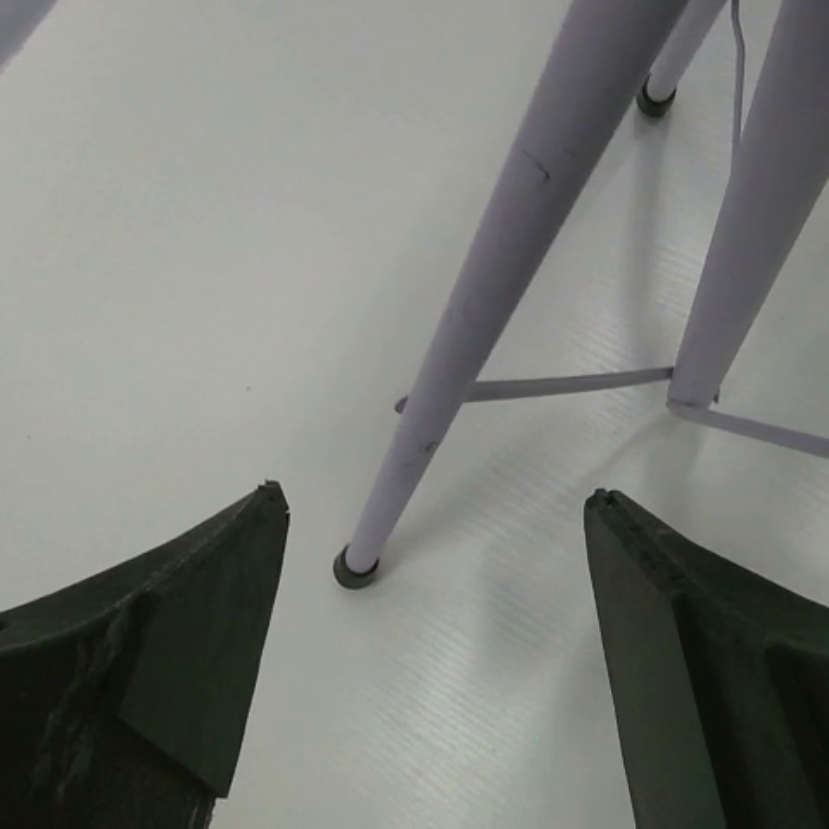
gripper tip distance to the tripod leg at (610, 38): 9.5 cm
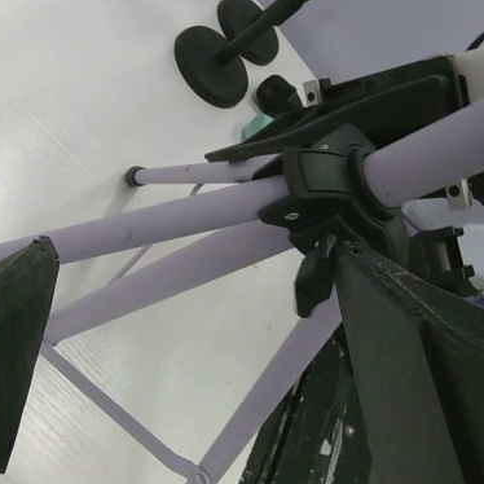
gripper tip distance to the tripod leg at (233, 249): 6.0 cm
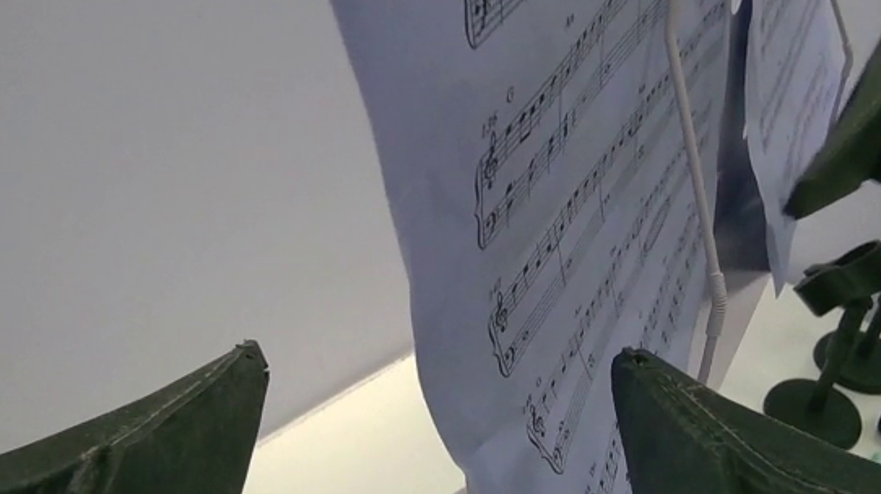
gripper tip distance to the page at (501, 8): 7.8 cm
